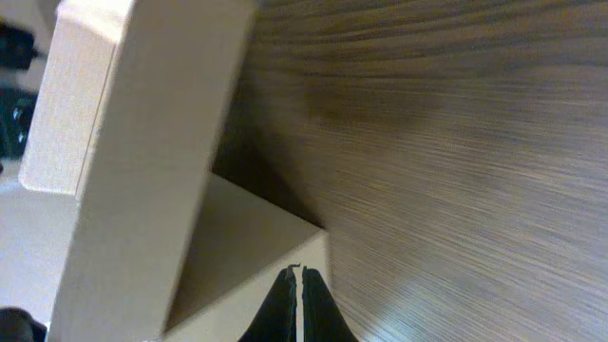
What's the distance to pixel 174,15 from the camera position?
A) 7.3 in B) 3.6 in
B)
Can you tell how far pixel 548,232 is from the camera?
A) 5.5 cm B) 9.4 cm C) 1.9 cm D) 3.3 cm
B)
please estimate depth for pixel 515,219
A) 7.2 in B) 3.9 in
B)
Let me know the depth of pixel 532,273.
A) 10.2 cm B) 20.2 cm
A)
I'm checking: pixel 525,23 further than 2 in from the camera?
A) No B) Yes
B)
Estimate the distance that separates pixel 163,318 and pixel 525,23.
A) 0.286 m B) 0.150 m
B)
